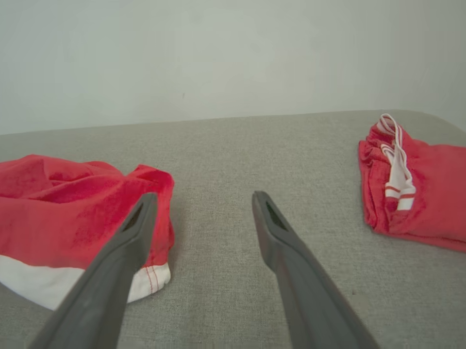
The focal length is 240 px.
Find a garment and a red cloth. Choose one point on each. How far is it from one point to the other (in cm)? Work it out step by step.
Garment: at (25, 222), depth ≈ 19.4 cm
Red cloth: at (442, 190), depth ≈ 20.5 cm
Difference in the image plane ≈ 36.4 cm
Depth difference = 20.5 - 19.4 = 1.1 cm
Distance = √(difference in the image plane² + depth difference²) = √(36.4² + 1.1²) = 36.4 cm
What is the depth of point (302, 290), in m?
0.065
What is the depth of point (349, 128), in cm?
36.8
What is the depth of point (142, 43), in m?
0.540
